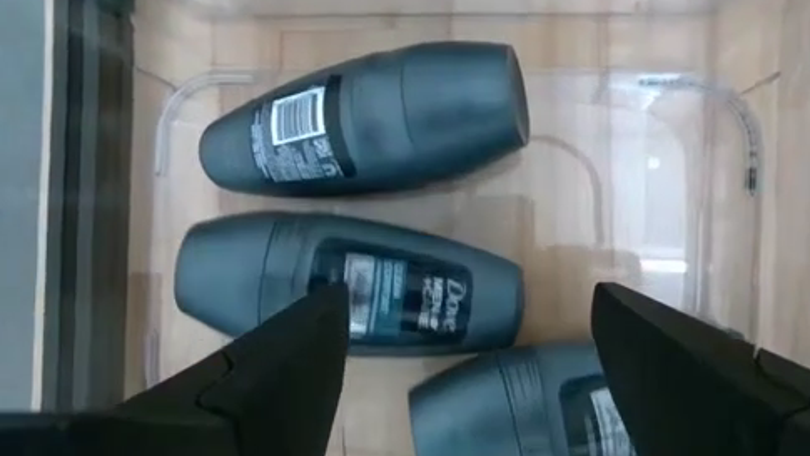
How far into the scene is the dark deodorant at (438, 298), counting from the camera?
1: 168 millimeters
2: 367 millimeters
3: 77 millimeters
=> 1: 168 millimeters
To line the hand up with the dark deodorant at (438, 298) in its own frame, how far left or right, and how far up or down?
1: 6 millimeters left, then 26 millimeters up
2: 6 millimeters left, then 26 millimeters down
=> 2: 6 millimeters left, then 26 millimeters down
